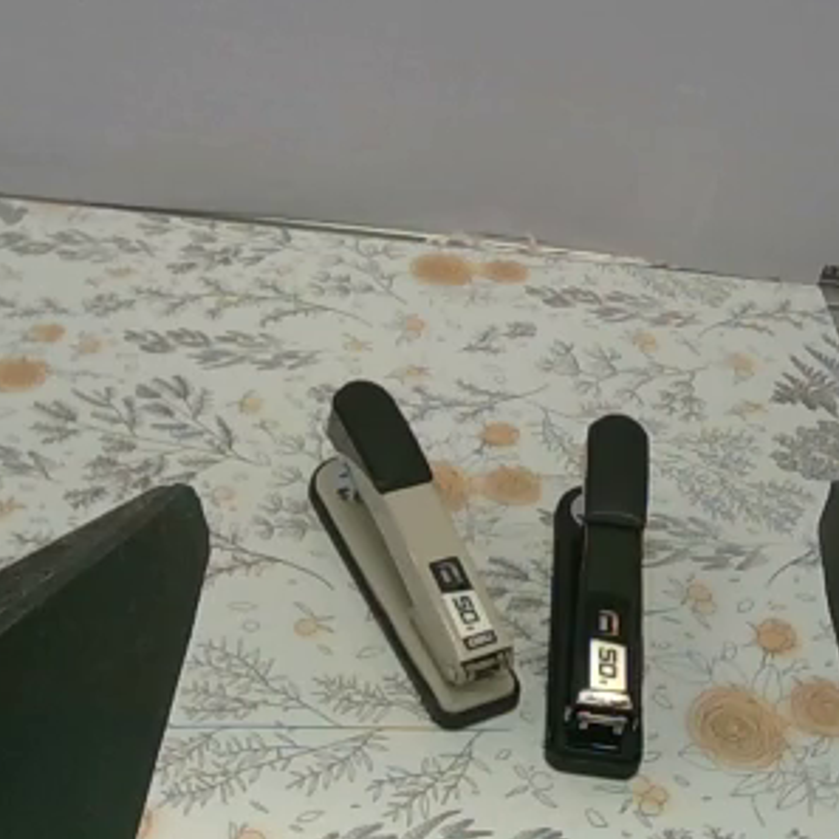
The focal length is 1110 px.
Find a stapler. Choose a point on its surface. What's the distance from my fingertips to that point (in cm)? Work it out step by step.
Where the fingertips would meet: pixel (510, 509), depth ≈ 14.9 cm
Stapler: pixel (379, 501), depth ≈ 45.9 cm
Ahead = object depth − fingertip depth = 45.9 − 14.9 = 31.0 cm
Right of the fingertips ≈ -5.7 cm
Down from the fingertips ≈ 3.7 cm
Total distance = √(ahead² + right² + down²) = √(31.0² + (-5.7)² + 3.7²) = 31.7 cm
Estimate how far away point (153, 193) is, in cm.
74.5
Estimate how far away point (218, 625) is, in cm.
45.3
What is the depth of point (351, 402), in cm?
48.7
